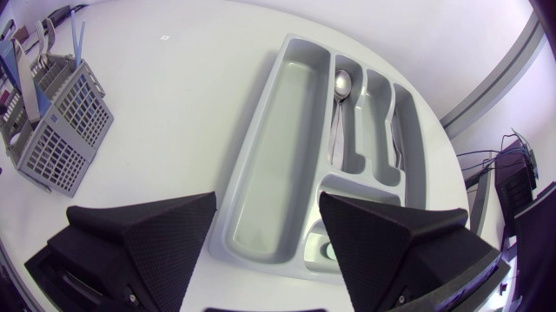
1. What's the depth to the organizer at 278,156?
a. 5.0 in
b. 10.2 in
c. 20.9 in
b
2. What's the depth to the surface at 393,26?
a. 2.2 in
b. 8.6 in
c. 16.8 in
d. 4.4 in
c
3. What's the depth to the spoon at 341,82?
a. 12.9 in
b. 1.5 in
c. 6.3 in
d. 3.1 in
a
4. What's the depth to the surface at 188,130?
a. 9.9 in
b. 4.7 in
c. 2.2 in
a
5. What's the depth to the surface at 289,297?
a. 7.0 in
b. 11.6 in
a
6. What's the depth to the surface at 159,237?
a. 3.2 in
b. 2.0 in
b
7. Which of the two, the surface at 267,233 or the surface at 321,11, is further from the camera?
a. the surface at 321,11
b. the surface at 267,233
a
